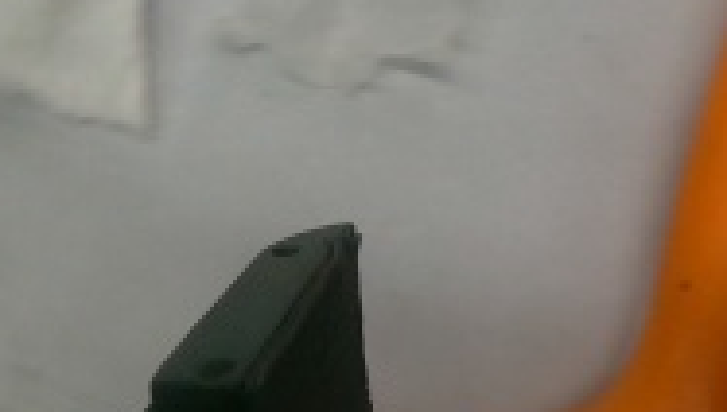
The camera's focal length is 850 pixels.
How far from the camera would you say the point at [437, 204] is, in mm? 142 mm.
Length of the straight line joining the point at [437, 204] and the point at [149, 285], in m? 0.051 m.
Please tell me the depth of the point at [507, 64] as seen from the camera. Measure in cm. 14.0 cm.
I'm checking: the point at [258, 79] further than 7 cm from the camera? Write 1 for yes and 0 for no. 1
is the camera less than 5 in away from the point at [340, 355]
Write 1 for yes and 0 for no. 1
